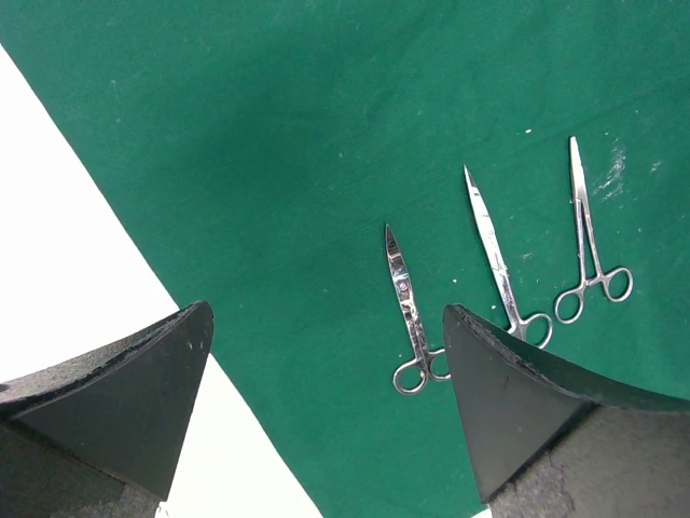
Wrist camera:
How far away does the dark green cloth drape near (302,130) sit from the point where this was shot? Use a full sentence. From the lens, the dark green cloth drape near (302,130) is about 24.0 cm away.
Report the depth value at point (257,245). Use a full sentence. The distance from the camera to point (257,245) comes out to 25.7 cm.
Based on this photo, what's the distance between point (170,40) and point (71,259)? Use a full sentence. As the crow flies, point (170,40) to point (71,259) is 13.3 cm.
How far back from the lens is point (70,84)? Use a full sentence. Looking through the camera, point (70,84) is about 21.1 cm away.
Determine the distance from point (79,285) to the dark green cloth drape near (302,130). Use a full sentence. From point (79,285) to the dark green cloth drape near (302,130) it is 15.8 cm.
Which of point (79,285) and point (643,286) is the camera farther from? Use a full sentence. Comparing point (643,286) and point (79,285), the more distant object is point (643,286).
